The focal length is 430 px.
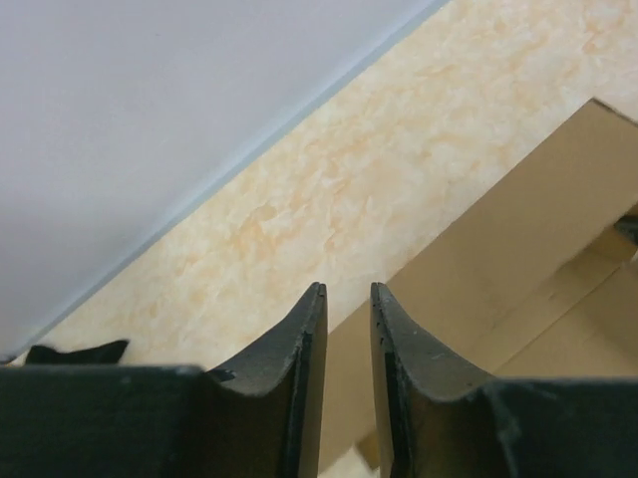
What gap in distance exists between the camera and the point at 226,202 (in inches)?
23.18

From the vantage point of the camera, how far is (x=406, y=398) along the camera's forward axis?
2.46 inches

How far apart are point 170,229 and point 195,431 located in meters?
0.613

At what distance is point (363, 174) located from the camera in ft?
1.669

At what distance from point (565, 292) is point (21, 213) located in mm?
595

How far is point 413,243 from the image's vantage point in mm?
455

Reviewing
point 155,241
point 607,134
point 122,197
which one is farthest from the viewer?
point 155,241

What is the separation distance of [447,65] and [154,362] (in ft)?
1.692

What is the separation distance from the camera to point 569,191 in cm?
22.6

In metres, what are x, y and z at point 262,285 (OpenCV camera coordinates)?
(-0.066, 0.055, 0.521)

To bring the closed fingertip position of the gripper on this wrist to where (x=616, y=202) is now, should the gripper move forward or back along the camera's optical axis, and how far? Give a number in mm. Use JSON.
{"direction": "forward", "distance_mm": 63}

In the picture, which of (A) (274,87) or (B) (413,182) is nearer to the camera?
(B) (413,182)

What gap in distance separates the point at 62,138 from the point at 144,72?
115 millimetres

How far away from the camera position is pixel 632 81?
0.405 meters

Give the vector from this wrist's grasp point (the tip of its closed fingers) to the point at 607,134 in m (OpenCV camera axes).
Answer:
(0.149, -0.077, 0.076)

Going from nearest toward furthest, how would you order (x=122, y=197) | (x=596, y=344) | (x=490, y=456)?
1. (x=490, y=456)
2. (x=596, y=344)
3. (x=122, y=197)

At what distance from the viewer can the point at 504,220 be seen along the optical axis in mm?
243

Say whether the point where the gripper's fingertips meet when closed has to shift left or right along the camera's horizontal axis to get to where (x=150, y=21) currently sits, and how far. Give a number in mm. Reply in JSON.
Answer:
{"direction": "left", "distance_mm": 173}

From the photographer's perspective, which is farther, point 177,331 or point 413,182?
point 177,331

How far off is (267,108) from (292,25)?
0.361 feet

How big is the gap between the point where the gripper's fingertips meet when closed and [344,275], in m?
0.330

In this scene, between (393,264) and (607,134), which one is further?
(393,264)

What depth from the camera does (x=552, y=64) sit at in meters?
0.446

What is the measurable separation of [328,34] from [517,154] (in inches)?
10.58

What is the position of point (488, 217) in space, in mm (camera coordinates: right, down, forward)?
(101, -13, 248)

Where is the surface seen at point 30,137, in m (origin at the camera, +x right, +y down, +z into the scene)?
(-0.297, -0.104, 0.461)

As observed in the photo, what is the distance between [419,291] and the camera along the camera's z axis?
0.259m
